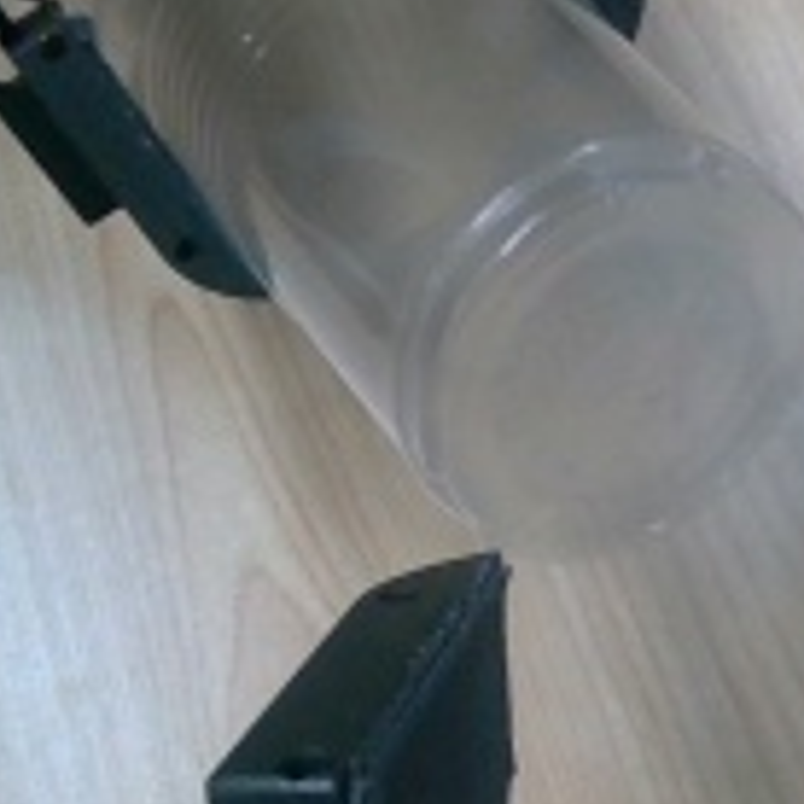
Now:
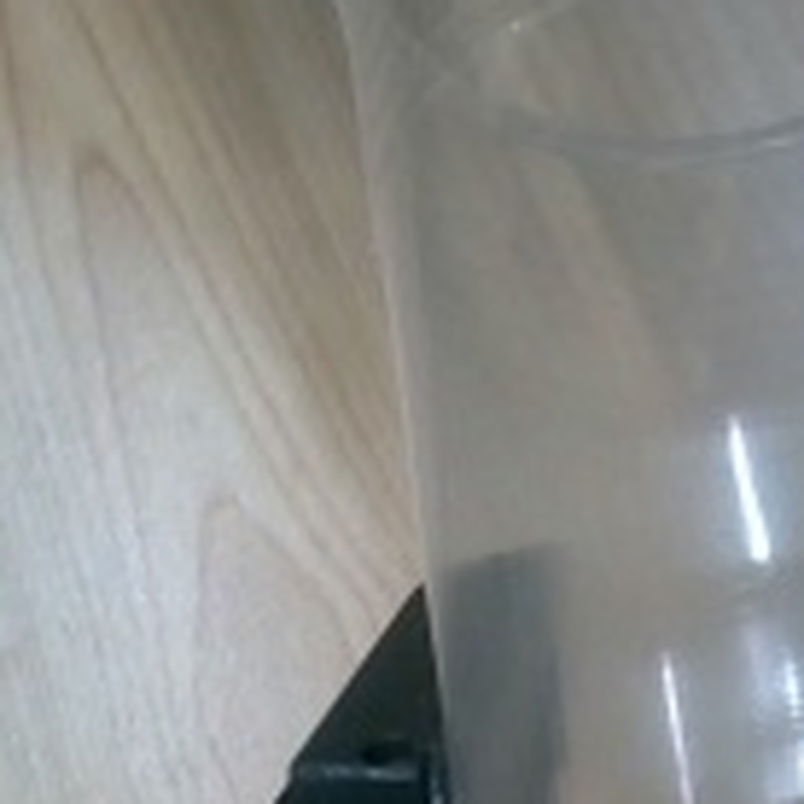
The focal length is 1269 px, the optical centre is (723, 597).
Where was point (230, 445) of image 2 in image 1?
[264, 531]
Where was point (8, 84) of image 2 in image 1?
[100, 244]
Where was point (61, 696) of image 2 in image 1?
[123, 718]
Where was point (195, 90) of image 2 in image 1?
hidden
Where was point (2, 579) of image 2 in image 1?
[80, 626]
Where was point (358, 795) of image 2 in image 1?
on the gripper
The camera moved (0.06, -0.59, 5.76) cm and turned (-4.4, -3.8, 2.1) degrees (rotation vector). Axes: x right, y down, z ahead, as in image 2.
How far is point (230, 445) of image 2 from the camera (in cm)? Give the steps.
Match in image 1: (264, 531)
Lens distortion: small
Corrected for the turn = (264, 531) rotated by (4.4, 3.8, -2.1) degrees = (351, 450)
Parallax in x = 351 - 230 = 121 px
Pixels from centre = 351 - 723 = -372 px
Depth = (focal length * move right - pixels from centre * move ahead) / parallax = (1269 * 0.06 - (-372) * 5.76) / 121 = (76.14 - (-2142.72)) / 121 = 2218.86 / 121 = 18.3 cm
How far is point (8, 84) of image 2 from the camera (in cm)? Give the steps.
Match in image 1: (100, 244)
Lens distortion: small
Corrected for the turn = (100, 244) rotated by (4.4, 3.8, -2.1) degrees = (174, 171)
Parallax in x = 174 - 8 = 166 px
Pixels from centre = 174 - 723 = -549 px
Depth = (focal length * move right - pixels from centre * move ahead) / parallax = (1269 * 0.06 - (-549) * 5.76) / 166 = (76.14 - (-3162.24)) / 166 = 3238.38 / 166 = 19.5 cm
